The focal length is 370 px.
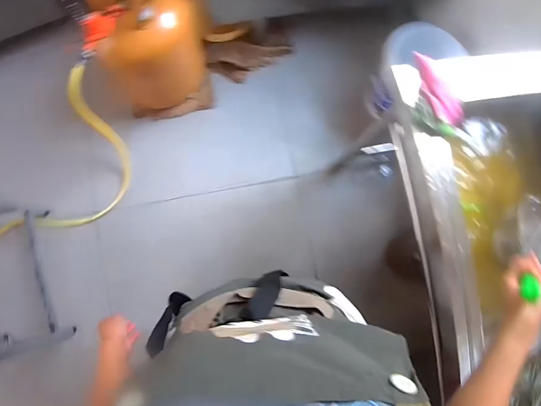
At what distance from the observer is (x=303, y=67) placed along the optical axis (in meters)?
1.45

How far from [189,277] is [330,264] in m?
0.51

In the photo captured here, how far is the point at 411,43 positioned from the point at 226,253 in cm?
96.1

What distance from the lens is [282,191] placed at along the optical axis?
133.9 centimetres

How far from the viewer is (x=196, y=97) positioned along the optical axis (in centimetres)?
129.5

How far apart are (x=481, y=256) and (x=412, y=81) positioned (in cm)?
39.7

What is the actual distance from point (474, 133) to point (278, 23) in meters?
0.92

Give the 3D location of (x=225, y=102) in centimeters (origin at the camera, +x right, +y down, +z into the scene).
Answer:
(-17.0, -37.9, 136.3)

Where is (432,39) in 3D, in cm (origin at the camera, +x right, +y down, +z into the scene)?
(54.1, -53.2, 106.2)

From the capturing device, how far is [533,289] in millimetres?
358

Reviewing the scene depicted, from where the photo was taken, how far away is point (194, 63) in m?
1.20

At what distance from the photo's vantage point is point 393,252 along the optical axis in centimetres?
130.3

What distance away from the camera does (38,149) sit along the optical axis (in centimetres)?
122.1

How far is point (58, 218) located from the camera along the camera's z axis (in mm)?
1264

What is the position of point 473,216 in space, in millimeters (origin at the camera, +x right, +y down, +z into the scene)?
(463, 40, 759)

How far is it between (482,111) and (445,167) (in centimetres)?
27.5

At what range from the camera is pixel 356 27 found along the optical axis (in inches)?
64.58
